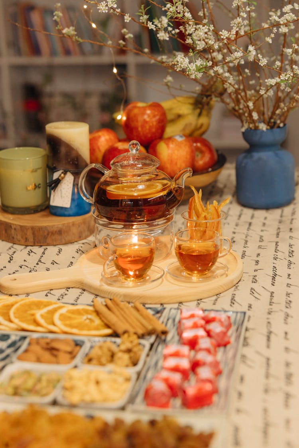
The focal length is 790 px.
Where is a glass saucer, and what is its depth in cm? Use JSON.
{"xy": [123, 282], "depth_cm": 129.7}
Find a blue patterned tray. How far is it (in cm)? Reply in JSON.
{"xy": [223, 357], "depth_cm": 111.1}
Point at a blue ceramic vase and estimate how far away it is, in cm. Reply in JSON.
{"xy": [265, 170], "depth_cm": 161.1}
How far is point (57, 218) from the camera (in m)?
1.51
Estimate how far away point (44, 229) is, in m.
1.48
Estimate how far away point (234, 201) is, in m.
1.72
